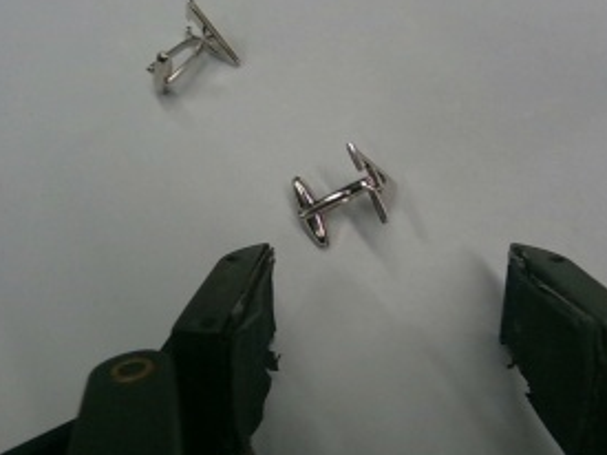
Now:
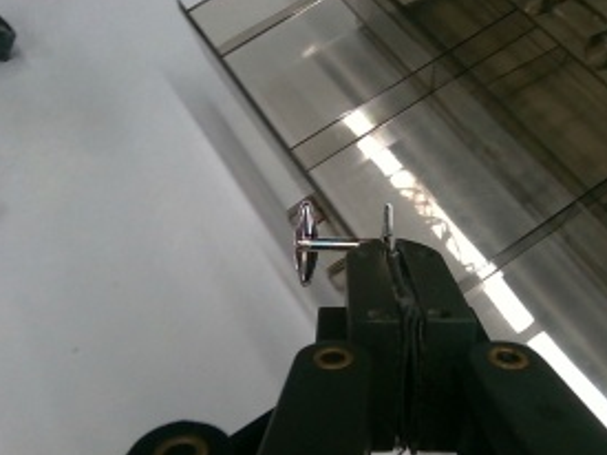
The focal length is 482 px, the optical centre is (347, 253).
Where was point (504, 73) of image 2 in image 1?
out of view
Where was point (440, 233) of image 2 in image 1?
out of view
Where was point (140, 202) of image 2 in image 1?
out of view
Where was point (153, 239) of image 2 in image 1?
out of view
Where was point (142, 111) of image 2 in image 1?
out of view
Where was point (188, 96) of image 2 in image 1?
out of view
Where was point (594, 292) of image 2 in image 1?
out of view
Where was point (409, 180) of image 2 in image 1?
out of view
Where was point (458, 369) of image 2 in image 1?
on the gripper
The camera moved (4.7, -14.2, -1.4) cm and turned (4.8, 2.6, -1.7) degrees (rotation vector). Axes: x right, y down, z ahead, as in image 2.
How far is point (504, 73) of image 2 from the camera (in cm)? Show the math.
Match in image 1: out of view, so can't triangulate
Depth: about 23.2 cm
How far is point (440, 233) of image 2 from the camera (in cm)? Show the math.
Match in image 1: out of view, so can't triangulate
Depth: about 20.3 cm
